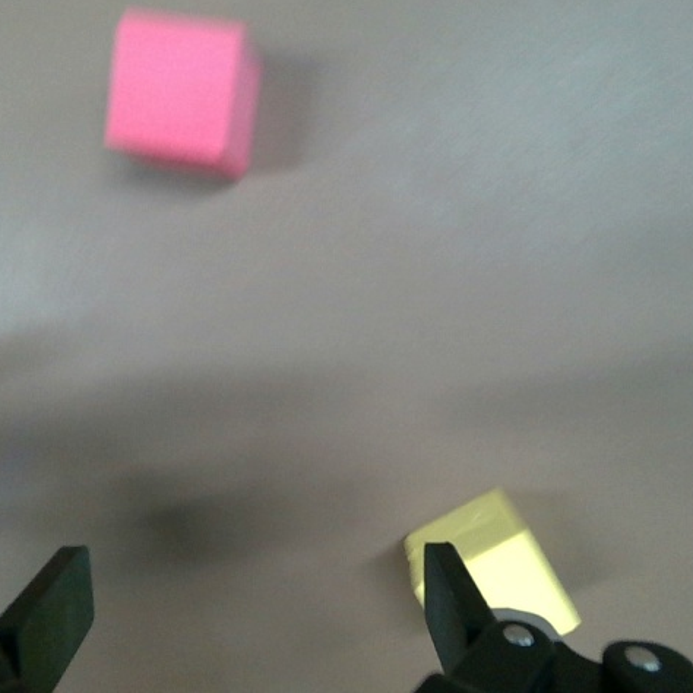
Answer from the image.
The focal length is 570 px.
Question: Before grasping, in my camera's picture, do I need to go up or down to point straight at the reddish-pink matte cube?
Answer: Up.

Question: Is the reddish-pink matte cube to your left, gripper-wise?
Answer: Yes.

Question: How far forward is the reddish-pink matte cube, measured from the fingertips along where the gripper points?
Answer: Approx. 13.0 cm.

